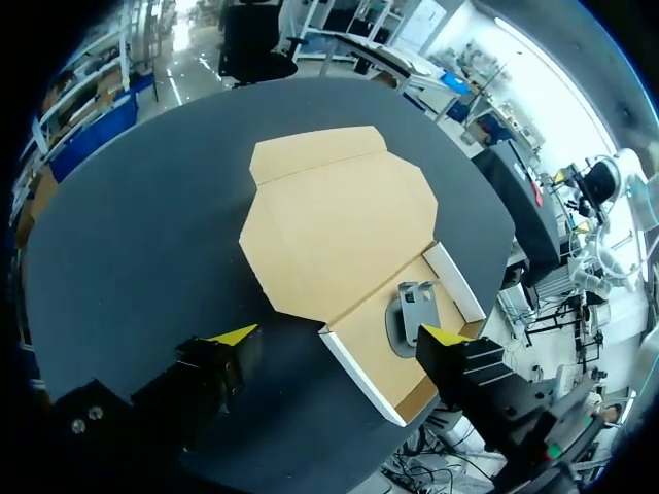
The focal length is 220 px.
the tray at (355, 376) range from camera: 19.9 centimeters.
distance from camera to the spot at (422, 293): 27.2 centimeters.
the spot at (236, 174) depth value: 26.5 centimeters.
